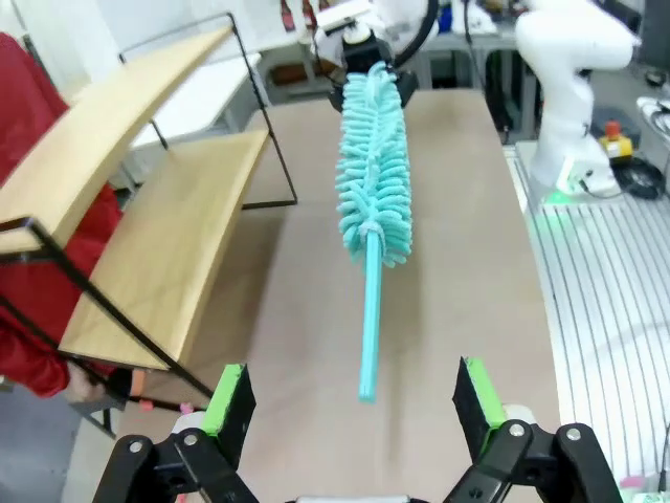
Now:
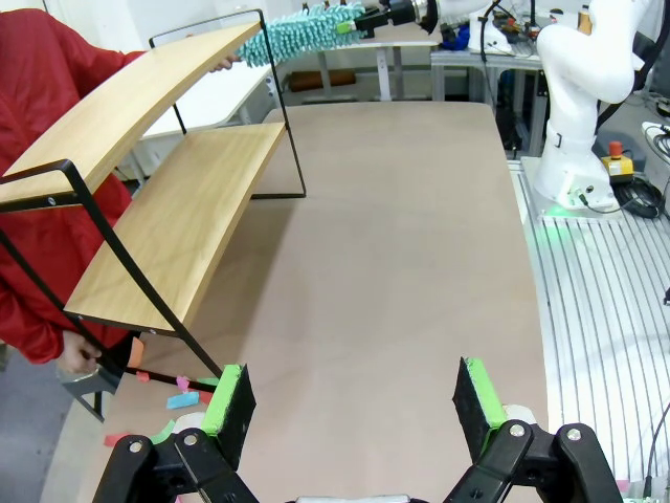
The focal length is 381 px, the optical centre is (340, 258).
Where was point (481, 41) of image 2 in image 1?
[464, 22]
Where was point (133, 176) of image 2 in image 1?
[124, 185]
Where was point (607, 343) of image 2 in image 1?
[615, 334]
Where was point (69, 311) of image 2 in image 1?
[64, 351]
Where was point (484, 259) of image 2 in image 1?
[486, 260]
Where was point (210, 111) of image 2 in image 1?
[194, 119]
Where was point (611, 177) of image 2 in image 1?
[611, 160]
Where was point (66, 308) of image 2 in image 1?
[60, 347]
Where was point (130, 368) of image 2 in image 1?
[133, 396]
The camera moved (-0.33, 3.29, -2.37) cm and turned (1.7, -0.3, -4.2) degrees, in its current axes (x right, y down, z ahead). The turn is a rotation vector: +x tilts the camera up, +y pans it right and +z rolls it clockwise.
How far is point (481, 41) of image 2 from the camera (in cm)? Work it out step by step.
In image 1: (464, 22)
Lens distortion: too large to triangulate
Estimated depth ~ 150.2 cm
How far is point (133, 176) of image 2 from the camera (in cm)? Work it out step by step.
In image 1: (124, 185)
Lens distortion: too large to triangulate
Estimated depth ~ 243.4 cm
